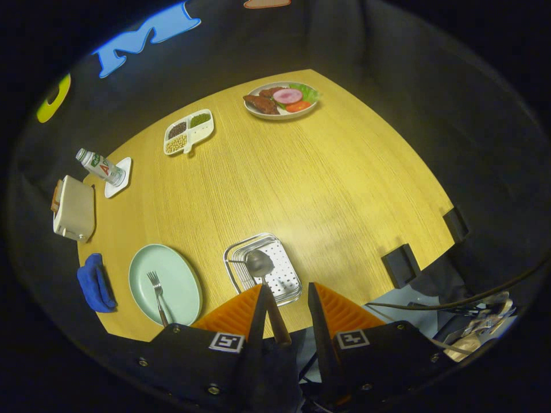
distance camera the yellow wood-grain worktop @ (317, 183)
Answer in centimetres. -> 33.3 centimetres
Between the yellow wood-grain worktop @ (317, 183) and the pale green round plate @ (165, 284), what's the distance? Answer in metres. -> 0.387 metres
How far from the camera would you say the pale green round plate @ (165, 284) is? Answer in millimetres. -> 300 millimetres
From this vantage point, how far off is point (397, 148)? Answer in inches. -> 13.7 inches
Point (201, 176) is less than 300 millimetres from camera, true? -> no
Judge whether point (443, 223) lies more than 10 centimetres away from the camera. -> yes
